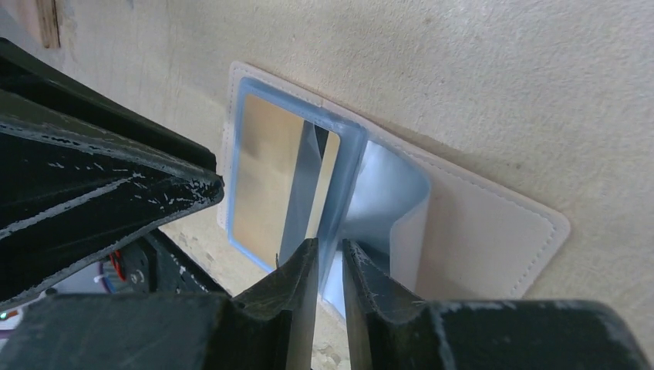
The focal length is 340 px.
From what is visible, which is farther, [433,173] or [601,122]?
[433,173]

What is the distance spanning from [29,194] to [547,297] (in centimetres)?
16.7

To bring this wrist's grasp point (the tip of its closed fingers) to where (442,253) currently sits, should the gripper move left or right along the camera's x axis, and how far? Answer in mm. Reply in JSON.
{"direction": "right", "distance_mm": 45}

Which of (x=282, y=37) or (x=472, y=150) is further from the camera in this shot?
(x=282, y=37)

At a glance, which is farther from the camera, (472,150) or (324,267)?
(324,267)

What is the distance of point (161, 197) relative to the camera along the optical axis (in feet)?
0.402

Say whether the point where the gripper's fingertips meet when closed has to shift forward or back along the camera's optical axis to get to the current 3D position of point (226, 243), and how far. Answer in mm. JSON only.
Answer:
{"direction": "forward", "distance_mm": 83}

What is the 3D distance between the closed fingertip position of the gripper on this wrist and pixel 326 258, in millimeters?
15

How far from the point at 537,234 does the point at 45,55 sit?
45.3 centimetres

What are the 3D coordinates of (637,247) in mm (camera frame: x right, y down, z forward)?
(87, 17, 94)

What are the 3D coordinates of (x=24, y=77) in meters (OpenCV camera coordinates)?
(-0.092, -0.033, 0.098)

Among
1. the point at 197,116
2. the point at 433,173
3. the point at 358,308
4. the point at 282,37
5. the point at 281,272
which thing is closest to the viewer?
the point at 358,308

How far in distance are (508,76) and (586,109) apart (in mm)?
23

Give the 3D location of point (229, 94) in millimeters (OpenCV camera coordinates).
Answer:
(-57, -52, 182)

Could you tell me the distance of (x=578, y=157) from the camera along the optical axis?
96mm

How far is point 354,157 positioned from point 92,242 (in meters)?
0.099

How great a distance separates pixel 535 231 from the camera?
0.109 meters

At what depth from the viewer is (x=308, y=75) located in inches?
5.77

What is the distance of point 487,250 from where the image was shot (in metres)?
0.120

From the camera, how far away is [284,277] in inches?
3.67

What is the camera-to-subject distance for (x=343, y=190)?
0.468ft

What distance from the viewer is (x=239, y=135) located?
0.567ft

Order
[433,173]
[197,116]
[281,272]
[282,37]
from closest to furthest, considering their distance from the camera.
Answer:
1. [281,272]
2. [433,173]
3. [282,37]
4. [197,116]

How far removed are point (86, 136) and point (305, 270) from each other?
7.4 centimetres

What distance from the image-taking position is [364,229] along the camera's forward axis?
146 mm

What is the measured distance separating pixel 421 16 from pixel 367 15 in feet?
0.070

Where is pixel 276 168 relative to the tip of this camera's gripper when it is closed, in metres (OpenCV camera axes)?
(-0.025, -0.036, 0.012)
